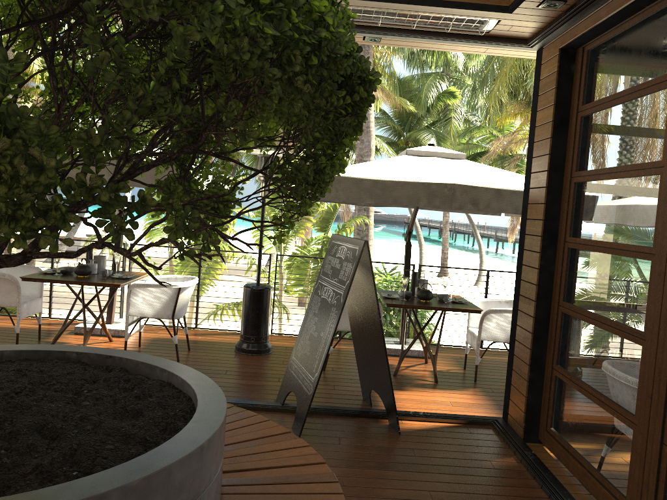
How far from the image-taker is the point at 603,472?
3331 millimetres

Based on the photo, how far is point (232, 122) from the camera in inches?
98.6

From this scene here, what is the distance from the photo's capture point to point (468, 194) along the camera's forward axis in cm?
472

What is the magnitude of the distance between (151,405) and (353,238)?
7.66ft

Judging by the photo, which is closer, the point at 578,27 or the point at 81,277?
the point at 578,27

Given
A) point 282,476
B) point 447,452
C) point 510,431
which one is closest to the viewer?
point 282,476

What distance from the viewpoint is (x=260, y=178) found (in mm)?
6056

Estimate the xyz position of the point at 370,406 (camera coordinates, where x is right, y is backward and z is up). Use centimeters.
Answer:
(30, -474, -138)

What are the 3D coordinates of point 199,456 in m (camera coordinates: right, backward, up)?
(-0.41, -1.76, -0.66)

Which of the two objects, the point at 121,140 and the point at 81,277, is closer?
the point at 121,140

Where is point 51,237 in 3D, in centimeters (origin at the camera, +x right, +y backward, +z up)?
(-50, -103, 0)

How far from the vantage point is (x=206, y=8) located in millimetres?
996

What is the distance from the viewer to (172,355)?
582cm

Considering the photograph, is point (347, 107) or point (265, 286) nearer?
point (347, 107)

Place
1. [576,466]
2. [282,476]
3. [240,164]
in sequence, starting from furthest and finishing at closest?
[576,466] > [282,476] > [240,164]

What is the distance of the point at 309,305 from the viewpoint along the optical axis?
15.4 feet

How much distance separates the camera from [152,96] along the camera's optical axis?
973mm

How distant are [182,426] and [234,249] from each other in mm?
8706

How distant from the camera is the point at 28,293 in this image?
597 cm

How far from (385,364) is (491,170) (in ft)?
7.20

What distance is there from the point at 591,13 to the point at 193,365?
4374 mm

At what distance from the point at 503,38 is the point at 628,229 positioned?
1.86 meters

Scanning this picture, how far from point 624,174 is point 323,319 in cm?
221
